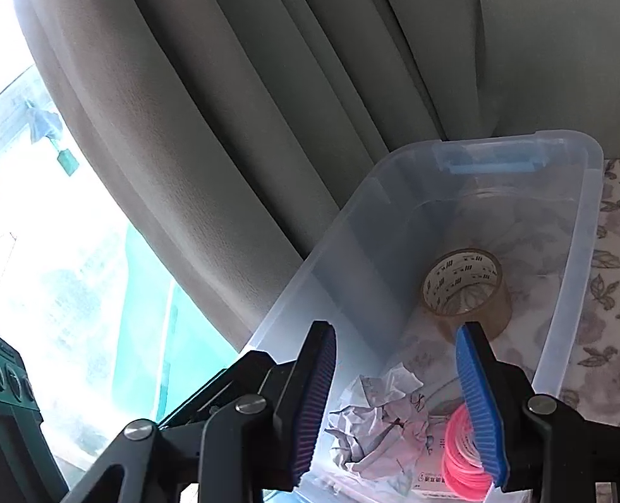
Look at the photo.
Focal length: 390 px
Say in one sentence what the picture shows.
The picture shows a black gripper with ridged finger pads held over a clear plastic bin containing a few small items.
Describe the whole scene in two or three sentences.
A clear plastic bin sits on a floral-patterned surface beside a grey curtain, with bright light coming in at the left. Inside the bin are a roll of brown tape, some crumpled paper and a coil of pink and white material. Two dark gripper fingers reach in from the bottom of the view.
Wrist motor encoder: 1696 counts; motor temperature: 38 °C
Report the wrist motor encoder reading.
1696 counts
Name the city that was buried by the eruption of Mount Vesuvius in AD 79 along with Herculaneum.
Pompeii was buried by the eruption along with Herculaneum.
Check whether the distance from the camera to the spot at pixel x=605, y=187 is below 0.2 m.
no
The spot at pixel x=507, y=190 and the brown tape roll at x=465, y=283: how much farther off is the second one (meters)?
about 0.077 m
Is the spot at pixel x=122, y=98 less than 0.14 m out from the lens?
no
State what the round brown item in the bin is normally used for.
Sealing boxes and packages
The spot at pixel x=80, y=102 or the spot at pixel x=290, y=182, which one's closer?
the spot at pixel x=80, y=102
